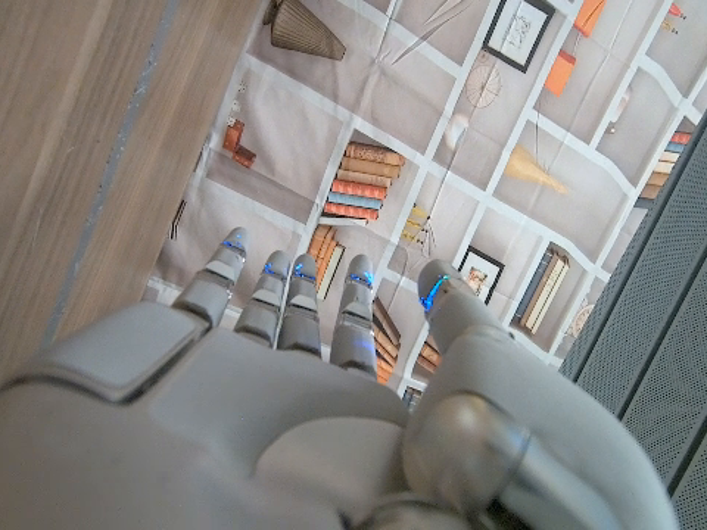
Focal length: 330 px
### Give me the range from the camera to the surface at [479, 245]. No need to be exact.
640 millimeters

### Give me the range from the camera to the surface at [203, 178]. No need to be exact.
485 millimeters

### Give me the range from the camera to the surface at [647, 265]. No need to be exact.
1366 millimeters

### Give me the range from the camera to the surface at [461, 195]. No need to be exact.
614 millimeters

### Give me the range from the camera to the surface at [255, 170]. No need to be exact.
505 millimeters

